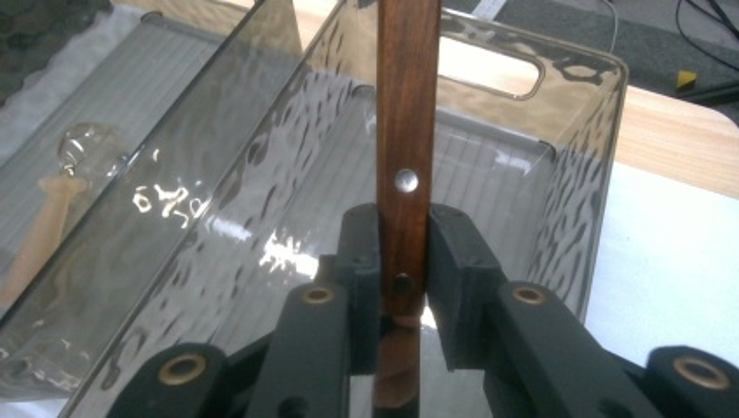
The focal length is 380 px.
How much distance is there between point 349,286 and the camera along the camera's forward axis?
0.071 metres

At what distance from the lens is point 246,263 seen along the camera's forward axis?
0.208 metres

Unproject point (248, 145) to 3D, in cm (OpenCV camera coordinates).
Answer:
(-5.4, -2.9, 17.0)

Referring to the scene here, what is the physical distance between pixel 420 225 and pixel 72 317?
168mm

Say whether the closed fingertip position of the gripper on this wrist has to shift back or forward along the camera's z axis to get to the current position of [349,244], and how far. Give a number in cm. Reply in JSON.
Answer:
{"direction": "back", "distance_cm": 3.4}

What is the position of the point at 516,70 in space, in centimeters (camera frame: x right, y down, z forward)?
(8.7, -8.1, 22.1)

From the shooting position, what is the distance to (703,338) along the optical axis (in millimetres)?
207

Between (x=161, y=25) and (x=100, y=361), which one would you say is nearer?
(x=100, y=361)

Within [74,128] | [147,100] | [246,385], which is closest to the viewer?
[246,385]

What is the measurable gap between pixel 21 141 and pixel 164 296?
209mm

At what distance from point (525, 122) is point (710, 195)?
0.125m

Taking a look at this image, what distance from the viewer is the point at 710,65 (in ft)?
3.732

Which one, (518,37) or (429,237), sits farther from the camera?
(518,37)

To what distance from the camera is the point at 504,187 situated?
0.248 metres

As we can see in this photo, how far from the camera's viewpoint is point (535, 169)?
9.95 inches

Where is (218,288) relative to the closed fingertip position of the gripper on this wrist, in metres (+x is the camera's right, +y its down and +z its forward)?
(-0.084, 0.033, 0.076)

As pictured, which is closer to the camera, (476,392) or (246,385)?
(246,385)

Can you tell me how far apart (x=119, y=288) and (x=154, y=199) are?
47mm

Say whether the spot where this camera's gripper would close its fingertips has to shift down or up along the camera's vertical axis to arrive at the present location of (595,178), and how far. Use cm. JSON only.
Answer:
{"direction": "up", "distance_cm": 2.1}

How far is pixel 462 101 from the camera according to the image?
25.9 cm

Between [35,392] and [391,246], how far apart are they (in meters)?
0.181

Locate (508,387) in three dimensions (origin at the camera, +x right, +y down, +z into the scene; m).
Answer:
(0.024, 0.031, 0.066)

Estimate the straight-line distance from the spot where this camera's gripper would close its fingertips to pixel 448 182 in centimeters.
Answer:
14.5

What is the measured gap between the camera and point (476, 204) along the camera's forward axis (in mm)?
242

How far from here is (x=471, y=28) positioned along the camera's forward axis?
21.1 centimetres

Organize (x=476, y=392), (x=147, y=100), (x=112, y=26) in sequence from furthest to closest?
1. (x=112, y=26)
2. (x=147, y=100)
3. (x=476, y=392)

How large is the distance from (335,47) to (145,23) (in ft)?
0.641
